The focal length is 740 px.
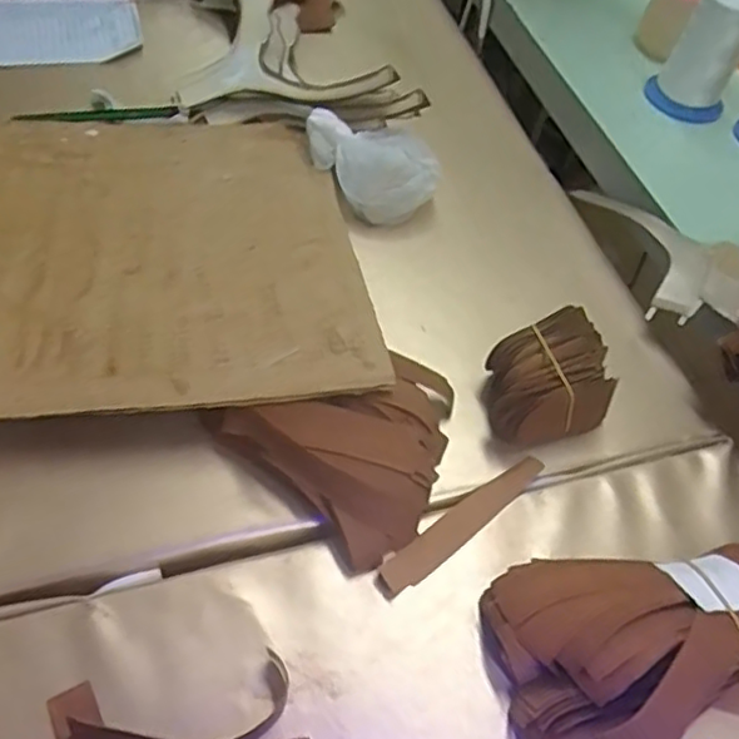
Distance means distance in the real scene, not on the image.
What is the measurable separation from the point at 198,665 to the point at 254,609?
3.6cm

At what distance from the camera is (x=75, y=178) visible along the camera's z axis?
1.694 ft

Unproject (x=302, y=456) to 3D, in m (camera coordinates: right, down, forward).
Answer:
(-0.037, 0.048, 0.408)

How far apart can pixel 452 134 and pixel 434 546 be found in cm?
35.7

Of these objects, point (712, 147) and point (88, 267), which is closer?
point (88, 267)

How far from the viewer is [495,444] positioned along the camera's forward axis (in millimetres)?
452

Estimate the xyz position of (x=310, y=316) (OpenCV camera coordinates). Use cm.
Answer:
(-3.6, -3.2, 45.0)

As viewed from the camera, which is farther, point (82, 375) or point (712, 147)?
point (712, 147)

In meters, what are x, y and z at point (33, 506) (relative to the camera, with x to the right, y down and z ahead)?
(-0.175, 0.071, 0.387)

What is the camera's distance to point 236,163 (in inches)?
21.80

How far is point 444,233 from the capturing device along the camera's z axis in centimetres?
55.6

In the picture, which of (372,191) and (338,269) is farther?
(372,191)

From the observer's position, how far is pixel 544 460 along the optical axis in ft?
1.442

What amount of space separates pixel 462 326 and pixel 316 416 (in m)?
0.142

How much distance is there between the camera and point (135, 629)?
0.354 m

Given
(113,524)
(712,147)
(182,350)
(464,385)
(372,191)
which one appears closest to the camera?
(113,524)

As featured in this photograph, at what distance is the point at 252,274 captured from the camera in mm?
475

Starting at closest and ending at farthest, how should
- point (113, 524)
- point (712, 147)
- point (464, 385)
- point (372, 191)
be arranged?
point (113, 524), point (464, 385), point (372, 191), point (712, 147)

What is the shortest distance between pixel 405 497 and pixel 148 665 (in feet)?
0.496

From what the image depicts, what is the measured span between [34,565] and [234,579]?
3.96 inches

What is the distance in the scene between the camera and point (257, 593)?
0.371 meters

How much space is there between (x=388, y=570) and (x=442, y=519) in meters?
0.045

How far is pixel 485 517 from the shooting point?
0.413 metres
